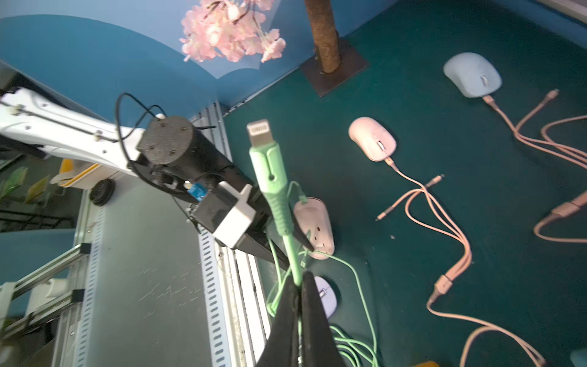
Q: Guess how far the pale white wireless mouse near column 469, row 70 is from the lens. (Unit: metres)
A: approx. 0.400 metres
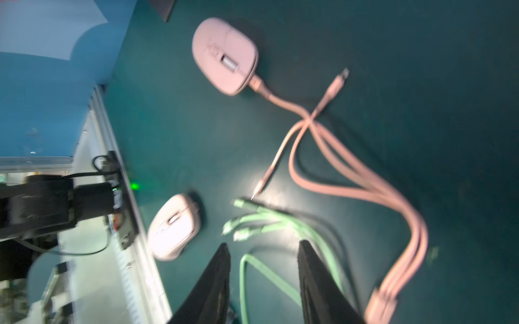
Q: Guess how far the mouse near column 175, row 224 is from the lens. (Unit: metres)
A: approx. 0.238 metres
